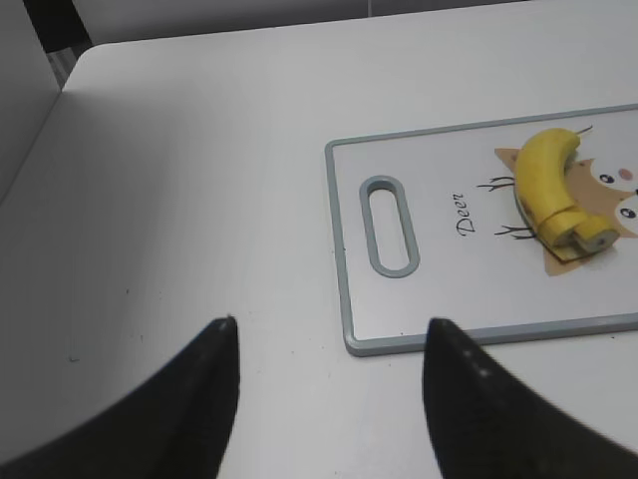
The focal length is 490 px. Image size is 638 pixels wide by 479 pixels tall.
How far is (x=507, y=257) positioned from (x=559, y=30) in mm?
350

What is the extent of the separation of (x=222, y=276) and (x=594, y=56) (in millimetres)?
469

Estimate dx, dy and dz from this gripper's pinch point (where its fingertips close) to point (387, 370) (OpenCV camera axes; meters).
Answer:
(0.043, 0.069, 0.222)

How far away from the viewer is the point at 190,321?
1.234 feet

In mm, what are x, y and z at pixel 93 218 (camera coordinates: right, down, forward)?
(-209, -6, 448)

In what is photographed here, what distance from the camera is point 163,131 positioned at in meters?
0.518

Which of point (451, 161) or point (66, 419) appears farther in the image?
point (451, 161)

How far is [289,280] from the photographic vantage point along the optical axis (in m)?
0.393

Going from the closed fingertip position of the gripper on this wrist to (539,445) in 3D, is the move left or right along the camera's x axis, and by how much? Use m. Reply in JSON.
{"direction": "right", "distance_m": 0.028}

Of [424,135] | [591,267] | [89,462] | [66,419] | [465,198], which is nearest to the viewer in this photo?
[89,462]

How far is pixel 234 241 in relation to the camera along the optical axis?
0.421 metres

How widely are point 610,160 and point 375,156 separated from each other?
0.677 ft

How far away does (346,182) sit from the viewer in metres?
0.449

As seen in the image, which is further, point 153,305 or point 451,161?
point 451,161

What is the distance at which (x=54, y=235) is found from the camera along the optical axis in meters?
0.439

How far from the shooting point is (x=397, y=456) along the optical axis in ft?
1.009

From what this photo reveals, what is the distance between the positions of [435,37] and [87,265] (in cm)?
45.9

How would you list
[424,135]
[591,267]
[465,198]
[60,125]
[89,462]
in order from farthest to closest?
[60,125]
[424,135]
[465,198]
[591,267]
[89,462]

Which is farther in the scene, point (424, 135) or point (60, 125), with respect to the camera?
point (60, 125)

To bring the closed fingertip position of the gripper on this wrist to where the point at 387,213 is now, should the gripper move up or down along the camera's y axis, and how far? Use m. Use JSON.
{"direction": "up", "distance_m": 0.043}

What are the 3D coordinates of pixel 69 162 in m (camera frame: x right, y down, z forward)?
(-0.255, -0.063, 0.497)

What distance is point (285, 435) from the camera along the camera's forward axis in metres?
0.320

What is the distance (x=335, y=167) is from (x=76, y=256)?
241mm

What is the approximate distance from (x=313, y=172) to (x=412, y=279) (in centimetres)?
14.9

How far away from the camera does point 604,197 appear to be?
410 millimetres

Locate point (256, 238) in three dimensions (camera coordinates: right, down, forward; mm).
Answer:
(-57, 11, 422)

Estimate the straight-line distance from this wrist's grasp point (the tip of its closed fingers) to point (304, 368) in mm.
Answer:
237
